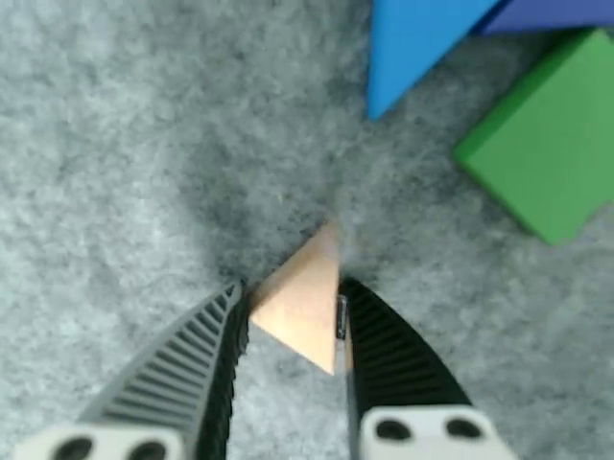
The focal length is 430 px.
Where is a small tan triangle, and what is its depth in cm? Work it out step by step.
Position in the image: (296, 311)
Edges: (253, 294), (336, 298)
Size in the image = √((336 - 253)² + (298 - 294)²) = 83 px
Physical size ≈ 2.2 cm
Distance from the camera = focal length × physical size / size in the image = 430 × 2.2 / 83 = 11.4 cm
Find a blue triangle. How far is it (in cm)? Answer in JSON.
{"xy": [416, 43], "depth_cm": 8.2}
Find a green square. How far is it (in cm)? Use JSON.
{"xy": [542, 159], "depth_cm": 9.4}
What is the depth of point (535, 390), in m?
0.141
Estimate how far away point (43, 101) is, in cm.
9.1
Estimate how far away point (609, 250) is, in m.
0.117
